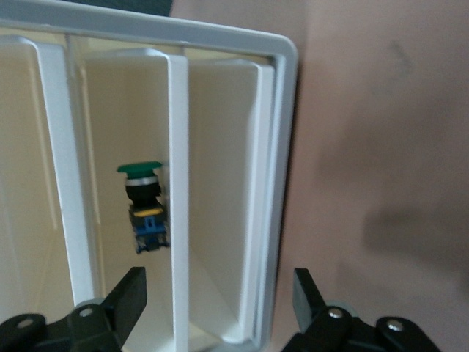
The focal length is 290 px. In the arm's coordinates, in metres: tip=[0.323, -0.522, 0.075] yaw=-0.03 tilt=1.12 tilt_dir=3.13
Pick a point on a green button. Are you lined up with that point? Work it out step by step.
Green button: pixel (143, 205)
Where the gripper would land if lowered straight down: (327, 260)
Offset right in the image ≈ -0.119 m
Offset up in the image ≈ 0.029 m
Image right, in the arm's axes = (cos(yaw), sin(yaw)) = (cos(-0.03), sin(-0.03)) = (1.000, -0.030)
Image up, in the arm's axes = (-sin(yaw), cos(yaw)) = (0.030, 1.000)
Move = offset right · image right + offset up · image up = -0.119 · (1.000, -0.030) + 0.029 · (0.030, 1.000) = (-0.118, 0.033) m
Target = tip + move = (0.323, -0.522) + (-0.118, 0.033) = (0.205, -0.489) m
Length of the move = √((-0.118)² + 0.033²) = 0.123 m
Lined up (within 0.02 m)? 0.123 ≥ 0.02, so no
